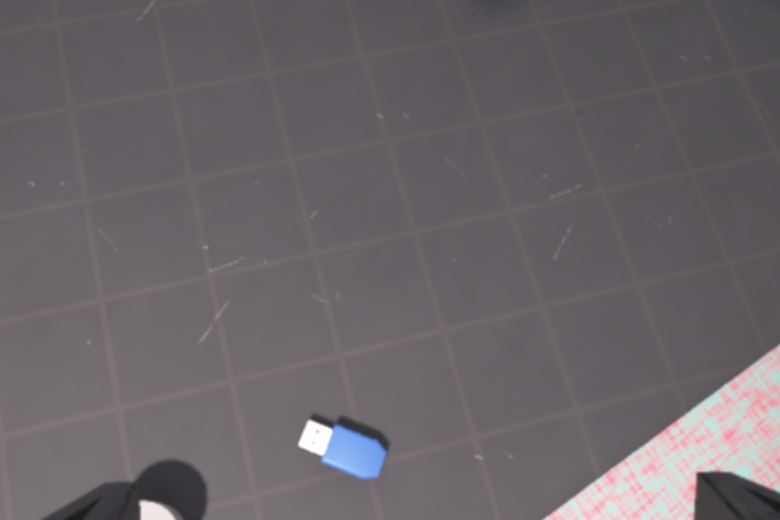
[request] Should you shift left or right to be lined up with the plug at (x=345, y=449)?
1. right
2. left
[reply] 2.
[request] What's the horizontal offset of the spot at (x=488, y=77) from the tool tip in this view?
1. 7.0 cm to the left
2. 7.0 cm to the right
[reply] 2.
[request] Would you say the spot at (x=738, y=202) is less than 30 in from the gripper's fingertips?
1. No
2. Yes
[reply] 2.
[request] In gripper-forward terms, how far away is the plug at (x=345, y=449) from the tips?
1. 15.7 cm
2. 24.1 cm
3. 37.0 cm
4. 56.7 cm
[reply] 2.
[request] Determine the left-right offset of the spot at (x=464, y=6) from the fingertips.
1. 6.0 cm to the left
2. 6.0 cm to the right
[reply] 2.
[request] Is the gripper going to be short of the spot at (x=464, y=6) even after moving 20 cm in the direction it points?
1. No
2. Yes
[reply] 2.
